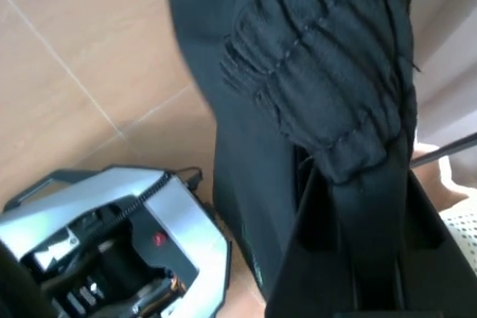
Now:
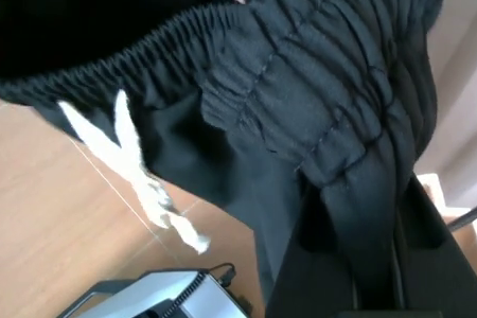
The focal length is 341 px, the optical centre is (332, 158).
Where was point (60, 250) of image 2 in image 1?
[13, 133]
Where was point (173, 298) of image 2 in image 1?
[136, 194]
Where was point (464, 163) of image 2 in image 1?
[445, 100]
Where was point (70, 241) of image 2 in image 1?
[24, 124]
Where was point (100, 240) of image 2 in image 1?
[58, 127]
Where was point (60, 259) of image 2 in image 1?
[13, 142]
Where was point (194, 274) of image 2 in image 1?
[160, 173]
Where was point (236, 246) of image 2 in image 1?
[204, 151]
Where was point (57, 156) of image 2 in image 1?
[3, 27]
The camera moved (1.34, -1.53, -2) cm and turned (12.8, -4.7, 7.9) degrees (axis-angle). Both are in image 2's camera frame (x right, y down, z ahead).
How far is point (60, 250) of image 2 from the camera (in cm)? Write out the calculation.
In image 1: (13, 133)
Lens distortion: too large to triangulate
Depth by eye ≈ 110.0 cm
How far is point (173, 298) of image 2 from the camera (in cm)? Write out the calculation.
In image 1: (136, 194)
Lens distortion: small
With the camera's turn undone = (136, 194) rotated by (-12.8, 4.7, -7.9) degrees = (174, 297)
Shift in x = 174 - 173 = 1 px, too small to triangulate
Depth by eye ≈ 86.3 cm
